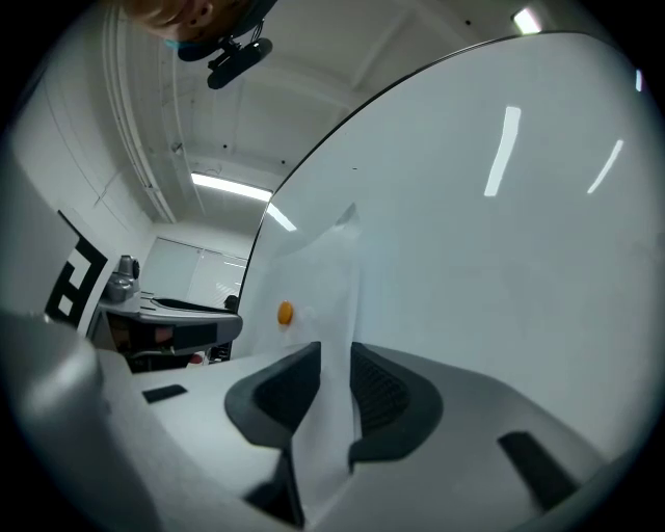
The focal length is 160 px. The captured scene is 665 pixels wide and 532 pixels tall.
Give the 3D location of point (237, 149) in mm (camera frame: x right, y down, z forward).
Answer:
(-1737, -2100, 2165)

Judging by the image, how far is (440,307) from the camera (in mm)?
76

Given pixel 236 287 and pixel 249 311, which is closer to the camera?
pixel 249 311

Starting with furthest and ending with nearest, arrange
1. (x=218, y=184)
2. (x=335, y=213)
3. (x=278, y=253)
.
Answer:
1. (x=218, y=184)
2. (x=278, y=253)
3. (x=335, y=213)

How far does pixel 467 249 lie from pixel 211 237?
12.253ft

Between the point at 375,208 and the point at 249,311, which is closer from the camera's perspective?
the point at 375,208

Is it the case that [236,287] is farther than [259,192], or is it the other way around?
[236,287]

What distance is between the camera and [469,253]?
0.07 m

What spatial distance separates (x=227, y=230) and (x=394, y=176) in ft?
12.04

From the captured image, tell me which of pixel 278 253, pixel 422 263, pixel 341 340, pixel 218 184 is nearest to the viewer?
pixel 422 263

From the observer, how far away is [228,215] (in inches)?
117.17

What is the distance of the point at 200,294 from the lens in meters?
2.31

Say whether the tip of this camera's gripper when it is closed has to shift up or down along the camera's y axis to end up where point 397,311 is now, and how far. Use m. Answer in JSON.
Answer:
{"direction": "up", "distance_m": 0.024}

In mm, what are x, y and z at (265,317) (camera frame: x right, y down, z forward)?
(-113, 84, 239)

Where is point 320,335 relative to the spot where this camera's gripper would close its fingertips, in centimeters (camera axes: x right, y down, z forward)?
(-0.6, 1.2, 3.3)

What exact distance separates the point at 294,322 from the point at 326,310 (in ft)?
0.18

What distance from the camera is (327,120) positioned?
6.017 feet

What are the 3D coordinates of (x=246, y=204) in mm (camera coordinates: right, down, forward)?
(-1942, -1374, 3093)

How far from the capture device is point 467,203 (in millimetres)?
79

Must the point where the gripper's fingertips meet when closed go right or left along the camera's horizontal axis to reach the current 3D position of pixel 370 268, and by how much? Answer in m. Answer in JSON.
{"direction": "right", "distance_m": 0.035}

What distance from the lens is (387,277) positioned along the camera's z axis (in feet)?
0.35

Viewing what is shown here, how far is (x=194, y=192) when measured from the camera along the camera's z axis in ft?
8.48

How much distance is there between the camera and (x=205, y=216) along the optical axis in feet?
8.97

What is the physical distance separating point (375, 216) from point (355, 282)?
62 mm

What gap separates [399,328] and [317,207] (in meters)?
0.20

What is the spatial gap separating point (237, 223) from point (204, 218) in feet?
2.47

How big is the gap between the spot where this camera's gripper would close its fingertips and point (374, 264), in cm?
6.8
